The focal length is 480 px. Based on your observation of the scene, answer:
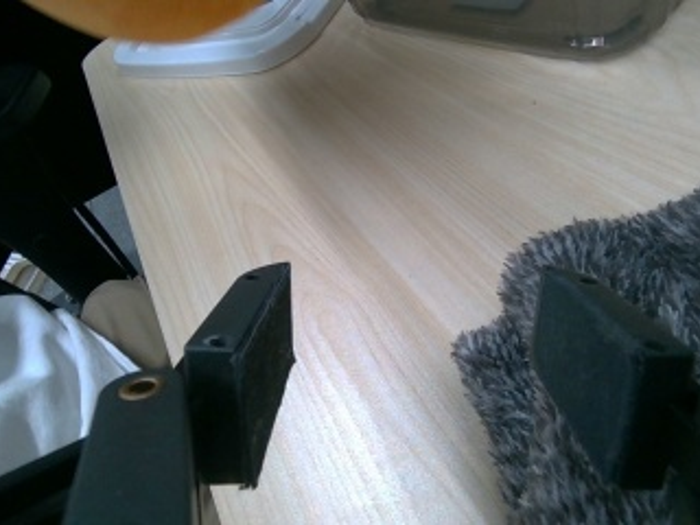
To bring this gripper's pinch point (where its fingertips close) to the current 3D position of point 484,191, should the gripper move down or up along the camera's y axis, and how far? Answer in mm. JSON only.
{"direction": "up", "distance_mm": 36}

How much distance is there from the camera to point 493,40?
0.815 ft

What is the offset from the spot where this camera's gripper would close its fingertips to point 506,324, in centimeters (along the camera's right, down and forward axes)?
(3.3, 1.2, 2.5)

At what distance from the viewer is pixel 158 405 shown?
2.48 inches

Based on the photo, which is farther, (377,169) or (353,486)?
(377,169)

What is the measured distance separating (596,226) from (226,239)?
0.183 m

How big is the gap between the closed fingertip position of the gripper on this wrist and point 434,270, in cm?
7.9

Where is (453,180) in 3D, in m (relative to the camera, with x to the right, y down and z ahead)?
(0.046, -0.036, 0.209)

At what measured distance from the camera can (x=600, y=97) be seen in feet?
0.657

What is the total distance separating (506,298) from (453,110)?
0.134 metres

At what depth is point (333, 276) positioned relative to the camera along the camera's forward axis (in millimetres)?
208

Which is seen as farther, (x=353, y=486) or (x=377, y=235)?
(x=377, y=235)

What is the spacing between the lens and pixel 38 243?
0.480m

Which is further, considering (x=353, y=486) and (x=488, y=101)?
(x=488, y=101)

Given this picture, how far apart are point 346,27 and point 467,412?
275mm

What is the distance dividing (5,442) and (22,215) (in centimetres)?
25.9

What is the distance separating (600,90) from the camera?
0.664 ft

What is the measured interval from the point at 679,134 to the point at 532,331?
0.434 feet

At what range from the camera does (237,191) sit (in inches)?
10.70

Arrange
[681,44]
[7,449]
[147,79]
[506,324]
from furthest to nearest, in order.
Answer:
[147,79] → [7,449] → [681,44] → [506,324]

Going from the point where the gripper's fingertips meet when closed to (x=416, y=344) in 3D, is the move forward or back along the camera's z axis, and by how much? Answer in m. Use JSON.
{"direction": "forward", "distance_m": 0.061}

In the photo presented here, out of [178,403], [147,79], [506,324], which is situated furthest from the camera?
[147,79]

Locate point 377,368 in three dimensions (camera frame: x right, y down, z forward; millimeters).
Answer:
(10, 39, 174)

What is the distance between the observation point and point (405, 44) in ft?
0.931

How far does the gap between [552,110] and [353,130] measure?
4.03 inches

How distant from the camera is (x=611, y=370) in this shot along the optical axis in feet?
0.220

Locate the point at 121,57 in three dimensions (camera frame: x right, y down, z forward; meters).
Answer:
(-0.212, -0.190, 0.446)
